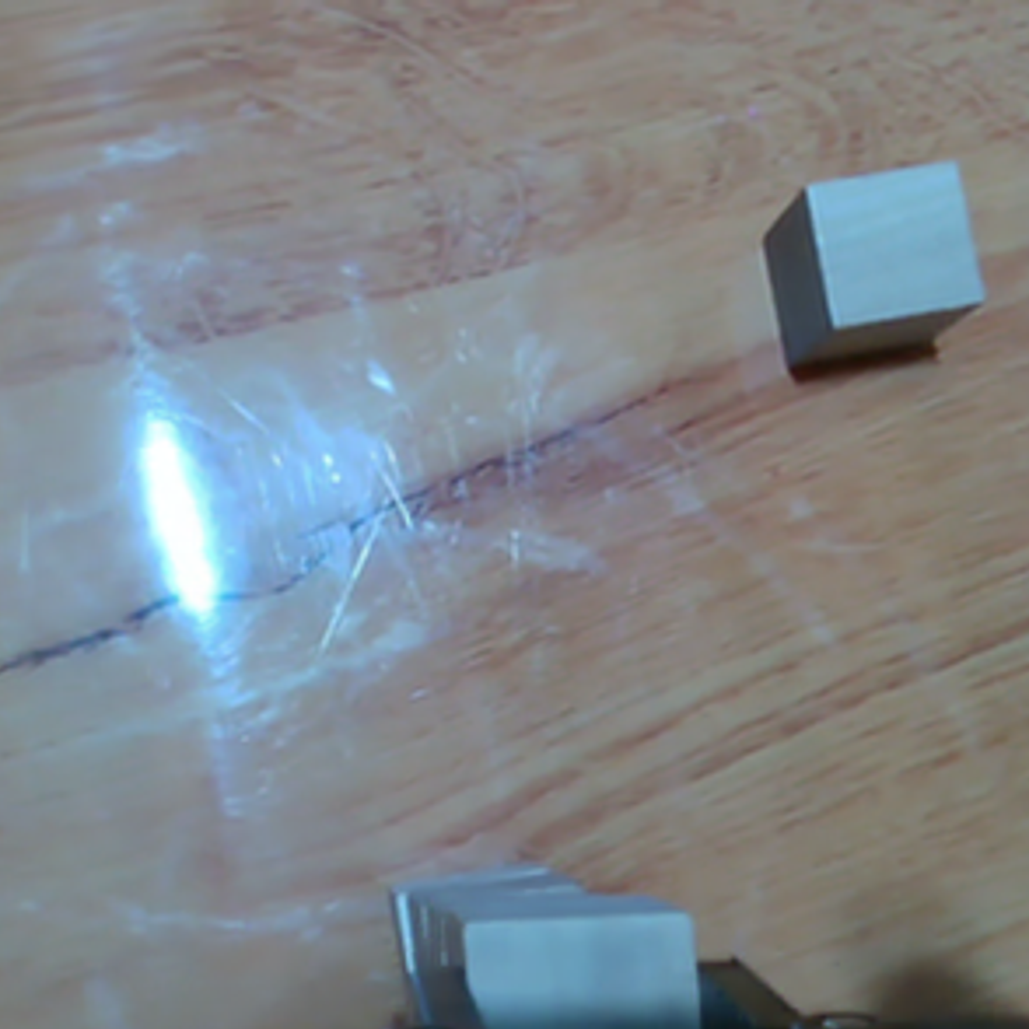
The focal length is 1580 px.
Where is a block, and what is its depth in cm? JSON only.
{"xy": [873, 250], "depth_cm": 30.9}
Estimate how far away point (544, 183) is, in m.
0.340
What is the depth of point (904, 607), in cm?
33.5
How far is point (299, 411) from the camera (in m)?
0.336
